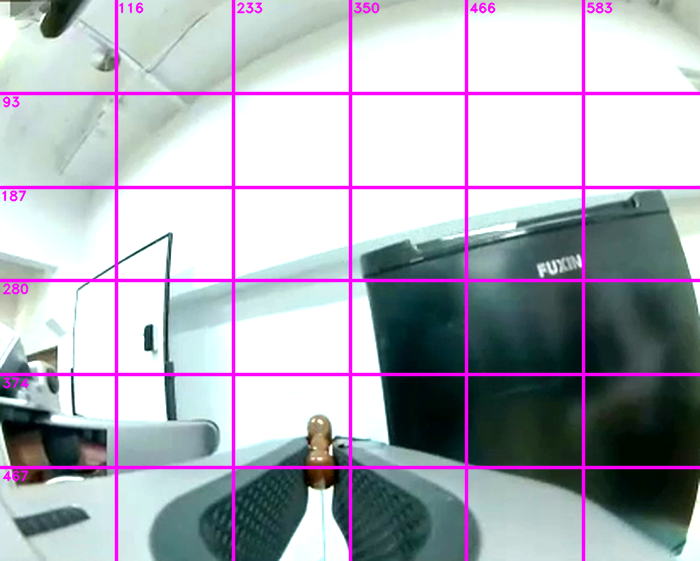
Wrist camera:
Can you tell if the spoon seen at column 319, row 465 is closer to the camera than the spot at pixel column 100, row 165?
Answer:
Yes.
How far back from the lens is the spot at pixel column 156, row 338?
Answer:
~82.6cm.
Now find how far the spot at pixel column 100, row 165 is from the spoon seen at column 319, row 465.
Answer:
~314.7cm.
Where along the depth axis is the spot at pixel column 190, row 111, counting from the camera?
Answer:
~150.0cm.
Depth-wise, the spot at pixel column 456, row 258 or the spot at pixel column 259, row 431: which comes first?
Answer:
The spot at pixel column 456, row 258.
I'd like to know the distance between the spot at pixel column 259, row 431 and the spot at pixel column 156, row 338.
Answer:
~58.2cm.
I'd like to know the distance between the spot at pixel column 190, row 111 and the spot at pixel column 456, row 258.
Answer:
~214.1cm.
